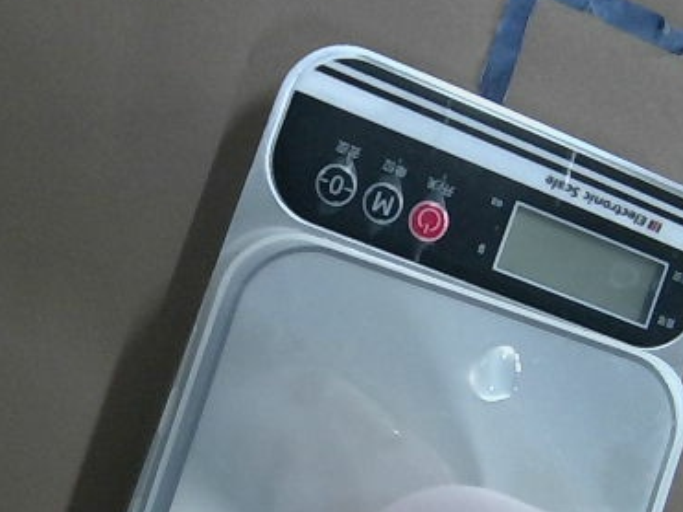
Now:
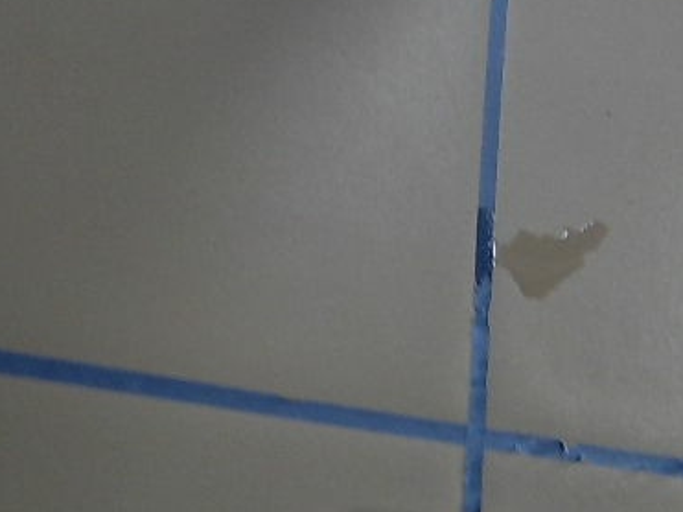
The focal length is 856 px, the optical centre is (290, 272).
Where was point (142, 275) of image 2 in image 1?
out of view
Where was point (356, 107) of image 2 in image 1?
out of view
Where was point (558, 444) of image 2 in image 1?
[656, 21]
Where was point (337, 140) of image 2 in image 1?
out of view
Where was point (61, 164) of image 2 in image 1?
out of view
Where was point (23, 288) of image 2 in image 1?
out of view
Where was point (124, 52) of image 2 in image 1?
out of view
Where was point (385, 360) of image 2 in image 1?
out of view
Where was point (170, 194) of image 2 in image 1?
out of view
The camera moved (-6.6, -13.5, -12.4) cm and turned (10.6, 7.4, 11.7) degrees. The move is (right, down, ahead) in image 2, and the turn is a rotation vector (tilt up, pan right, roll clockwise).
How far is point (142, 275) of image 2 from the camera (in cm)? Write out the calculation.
Same point in image 1: out of view, so can't triangulate
Estimated depth ≈ 38.8 cm
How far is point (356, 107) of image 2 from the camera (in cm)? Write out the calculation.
Same point in image 1: out of view, so can't triangulate
Estimated depth ≈ 43.6 cm
